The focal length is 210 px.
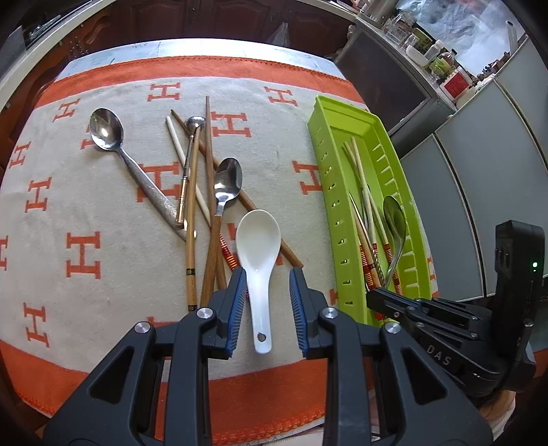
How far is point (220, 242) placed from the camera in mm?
181

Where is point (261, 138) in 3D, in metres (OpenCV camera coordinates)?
(-0.009, -0.094, 0.245)

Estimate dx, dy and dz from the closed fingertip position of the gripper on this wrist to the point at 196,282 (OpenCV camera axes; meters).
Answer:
(-0.062, 0.022, 0.038)

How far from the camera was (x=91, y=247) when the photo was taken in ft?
0.478

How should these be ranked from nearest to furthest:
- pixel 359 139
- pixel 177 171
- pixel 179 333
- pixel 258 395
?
pixel 179 333
pixel 258 395
pixel 177 171
pixel 359 139

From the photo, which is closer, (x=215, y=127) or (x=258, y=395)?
(x=258, y=395)

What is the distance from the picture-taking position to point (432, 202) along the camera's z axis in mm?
548

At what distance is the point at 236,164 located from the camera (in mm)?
198

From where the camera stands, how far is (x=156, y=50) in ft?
0.894

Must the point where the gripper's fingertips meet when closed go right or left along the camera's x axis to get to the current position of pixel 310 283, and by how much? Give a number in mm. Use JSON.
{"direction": "right", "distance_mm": 41}

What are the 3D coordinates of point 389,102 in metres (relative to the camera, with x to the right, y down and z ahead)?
(0.475, -0.445, 0.642)

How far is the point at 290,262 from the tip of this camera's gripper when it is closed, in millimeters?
73

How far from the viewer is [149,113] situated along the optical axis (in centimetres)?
21.3

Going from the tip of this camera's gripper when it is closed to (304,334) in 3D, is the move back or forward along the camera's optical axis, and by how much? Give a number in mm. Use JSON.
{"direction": "back", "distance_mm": 59}

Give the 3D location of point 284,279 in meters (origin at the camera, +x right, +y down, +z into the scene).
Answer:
(0.015, 0.059, 0.192)

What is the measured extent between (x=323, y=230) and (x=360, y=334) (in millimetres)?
160

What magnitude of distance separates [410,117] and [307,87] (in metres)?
0.513

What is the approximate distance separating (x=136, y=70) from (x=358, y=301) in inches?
17.28

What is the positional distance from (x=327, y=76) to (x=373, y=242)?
354 millimetres

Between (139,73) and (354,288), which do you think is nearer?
(354,288)

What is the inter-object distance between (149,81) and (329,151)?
28.2 cm

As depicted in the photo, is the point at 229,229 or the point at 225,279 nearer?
the point at 225,279

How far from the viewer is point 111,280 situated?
0.143m

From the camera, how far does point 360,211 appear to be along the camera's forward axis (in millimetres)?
246

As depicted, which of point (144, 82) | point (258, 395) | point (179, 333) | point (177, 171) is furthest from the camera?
point (144, 82)

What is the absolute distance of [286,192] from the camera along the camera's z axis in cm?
22.7

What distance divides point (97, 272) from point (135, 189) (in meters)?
0.091
